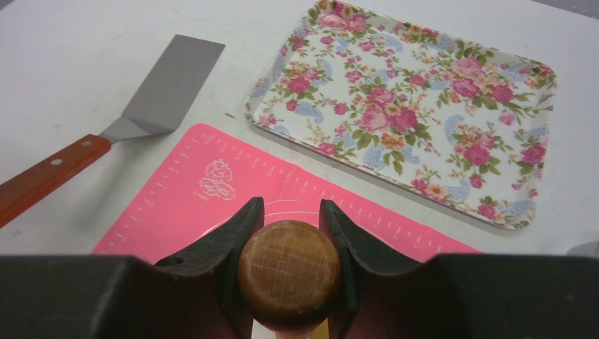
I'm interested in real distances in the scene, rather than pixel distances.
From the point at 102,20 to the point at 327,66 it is 12.5 inches.
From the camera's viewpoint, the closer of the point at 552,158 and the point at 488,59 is the point at 552,158.
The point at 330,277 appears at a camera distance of 3.1 inches.
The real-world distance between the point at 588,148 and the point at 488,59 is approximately 5.5 inches.
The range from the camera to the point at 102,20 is 16.3 inches.
